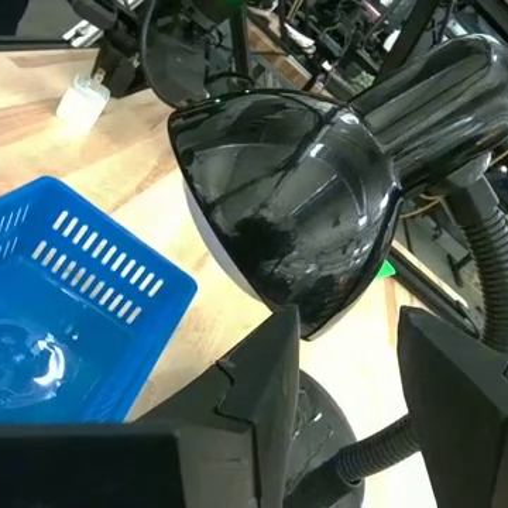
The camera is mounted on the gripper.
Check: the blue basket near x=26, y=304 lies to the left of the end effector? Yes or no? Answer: Yes.
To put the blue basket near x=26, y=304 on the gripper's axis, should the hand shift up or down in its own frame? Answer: Down.
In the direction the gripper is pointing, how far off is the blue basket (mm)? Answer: 143 mm.
